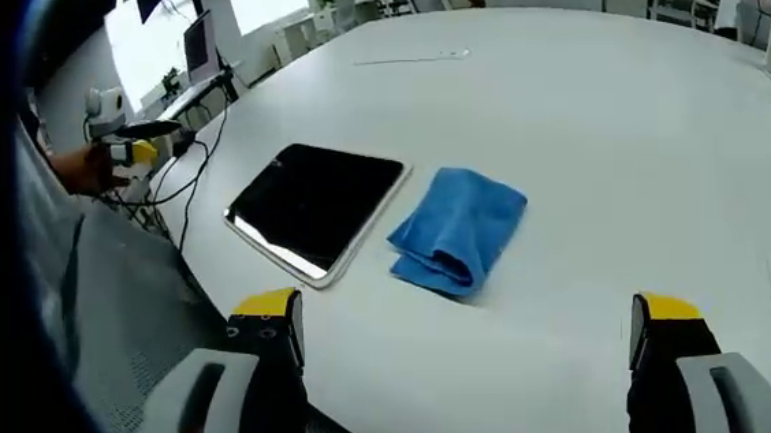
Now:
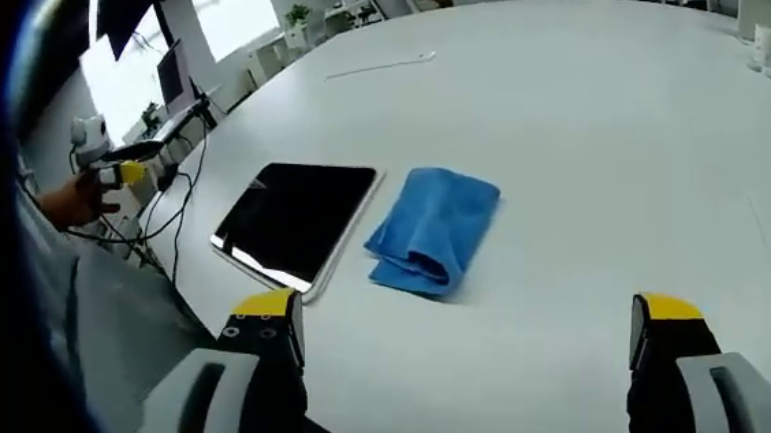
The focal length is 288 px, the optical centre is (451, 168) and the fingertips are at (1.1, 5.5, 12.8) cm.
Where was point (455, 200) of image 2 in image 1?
[483, 203]
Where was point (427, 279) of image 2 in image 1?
[449, 279]
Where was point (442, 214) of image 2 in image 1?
[469, 216]
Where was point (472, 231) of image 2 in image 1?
[497, 236]
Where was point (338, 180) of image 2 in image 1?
[363, 170]
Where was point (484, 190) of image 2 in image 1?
[512, 197]
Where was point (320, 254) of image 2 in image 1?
[340, 241]
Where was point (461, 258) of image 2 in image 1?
[485, 261]
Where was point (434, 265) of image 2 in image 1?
[458, 266]
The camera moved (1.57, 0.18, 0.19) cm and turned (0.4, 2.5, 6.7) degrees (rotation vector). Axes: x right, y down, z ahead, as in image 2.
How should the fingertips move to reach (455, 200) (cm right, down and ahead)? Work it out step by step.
Same point in image 1: (483, 203)
Lens distortion: small
Without the rotation = (483, 203) rotated by (-0.4, -2.5, -6.7) degrees = (474, 202)
Shift in x = 474 − 455 = 19 px
Pixels from centre = 474 − 451 = 23 px
Depth = (focal length × move right − pixels from centre × move ahead) ÷ shift = (288 × 1.57 − 23 × 0.19) ÷ 19 = (452.16 − 4.37) ÷ 19 = 447.79 ÷ 19 = 23.6 cm
Right of the camera = (x − centre x) × depth ÷ focal length = (455 − 451) × 23.6 ÷ 288 = 0.3 cm
Down from the camera = (y − centre y) × depth ÷ focal length = (200 − 168) × 23.6 ÷ 288 = 2.6 cm
Offset = (right, down, depth) − fingertips = (0.3, 2.6, 23.6) − (1.1, 5.5, 12.8) = (-0.8, -2.9, 10.8) cm
Is that point where the fingertips would close? no
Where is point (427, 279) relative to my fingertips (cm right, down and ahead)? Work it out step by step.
Same point in image 1: (449, 279)
Lens distortion: too large to triangulate
Depth by eye ≈ 19.2 cm
Right of the camera ≈ -1.7 cm
Down from the camera ≈ 7.8 cm
Offset = (right, down, depth) − fingertips = (-1.7, 7.8, 19.2) − (1.1, 5.5, 12.8) = (-2.8, 2.3, 6.4) cm
Is that point where the fingertips would close? no
